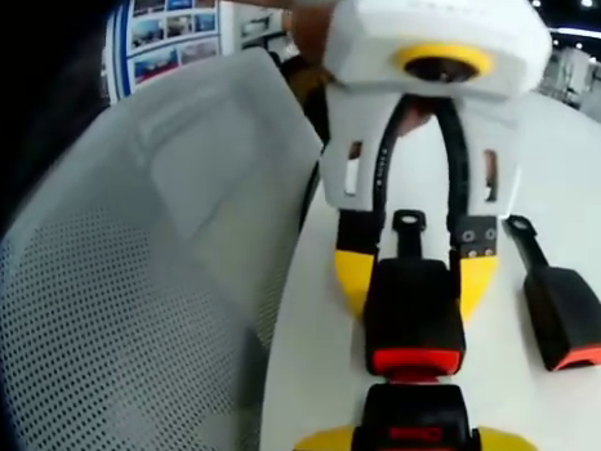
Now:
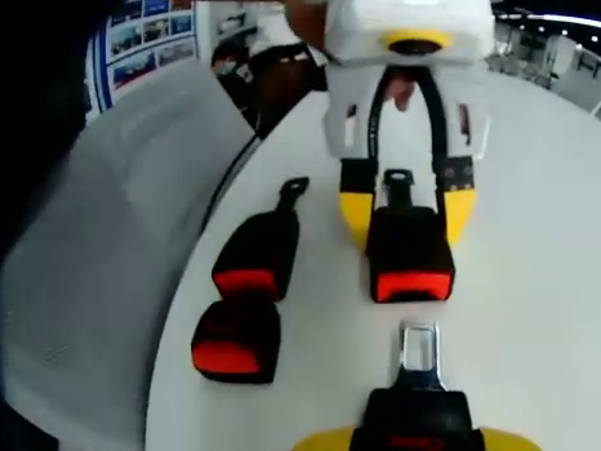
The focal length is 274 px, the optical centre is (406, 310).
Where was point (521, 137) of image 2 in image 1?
[588, 174]
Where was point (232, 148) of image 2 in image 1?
[304, 157]
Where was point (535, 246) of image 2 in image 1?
out of view
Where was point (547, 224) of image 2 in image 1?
out of view
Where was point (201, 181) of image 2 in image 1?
[276, 194]
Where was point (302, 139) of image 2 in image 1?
hidden
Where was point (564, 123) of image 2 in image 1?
out of view
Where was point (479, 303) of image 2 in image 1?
out of view
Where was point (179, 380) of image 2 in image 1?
out of view
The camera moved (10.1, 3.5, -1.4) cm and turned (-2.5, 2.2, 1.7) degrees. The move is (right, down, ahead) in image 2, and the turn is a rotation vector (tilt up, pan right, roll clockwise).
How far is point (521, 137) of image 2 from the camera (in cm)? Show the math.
In image 1: (588, 174)
Lens distortion: too large to triangulate
Depth by eye ≈ 37.4 cm
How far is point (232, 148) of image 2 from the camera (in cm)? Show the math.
In image 1: (304, 157)
Lens distortion: too large to triangulate
Depth by eye ≈ 26.3 cm
